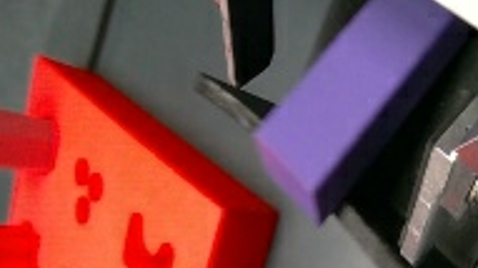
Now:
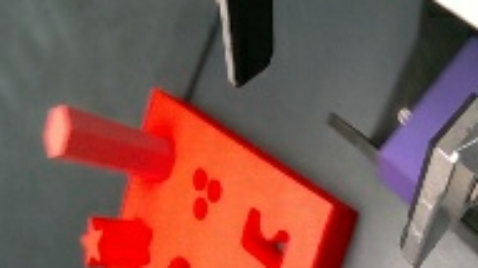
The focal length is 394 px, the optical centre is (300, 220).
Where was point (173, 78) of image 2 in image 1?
[70, 43]
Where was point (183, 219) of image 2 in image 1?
[67, 223]
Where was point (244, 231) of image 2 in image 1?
[125, 242]
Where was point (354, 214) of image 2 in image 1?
[274, 214]
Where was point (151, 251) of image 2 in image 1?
[39, 263]
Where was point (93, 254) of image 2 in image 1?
out of view
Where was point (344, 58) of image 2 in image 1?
hidden
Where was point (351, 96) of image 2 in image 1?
hidden
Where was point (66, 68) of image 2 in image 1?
out of view
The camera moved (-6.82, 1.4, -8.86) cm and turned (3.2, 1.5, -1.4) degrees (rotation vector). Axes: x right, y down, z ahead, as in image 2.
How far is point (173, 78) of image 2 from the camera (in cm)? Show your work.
Match in image 1: (70, 43)
Lens distortion: small, but non-square pixels can throw off triangulation
Estimated depth ≈ 42.8 cm
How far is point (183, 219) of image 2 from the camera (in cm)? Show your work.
Match in image 1: (67, 223)
Lens distortion: small
Without the rotation = (67, 223) rotated by (-3.2, -1.5, 1.4) degrees = (52, 239)
Shift in x = 52 - 183 = -131 px
Pixels from centre = 52 - 300 = -248 px
Depth = (focal length × move right - pixels from centre × move ahead) / shift = (394 × (-6.82) - (-248) × (-8.86)) / (-131) = (-2687.08 - 2197.28) / (-131) = -4884.36 / (-131) = 37.3 cm
